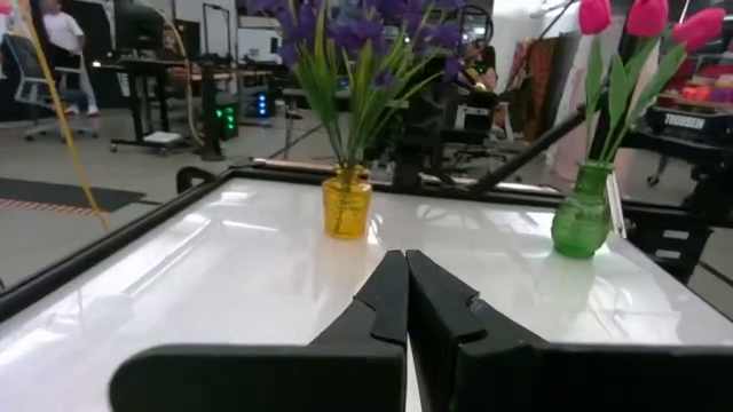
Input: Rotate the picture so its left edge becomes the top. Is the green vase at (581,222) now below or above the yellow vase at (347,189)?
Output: below
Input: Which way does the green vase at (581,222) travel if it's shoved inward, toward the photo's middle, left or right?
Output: left
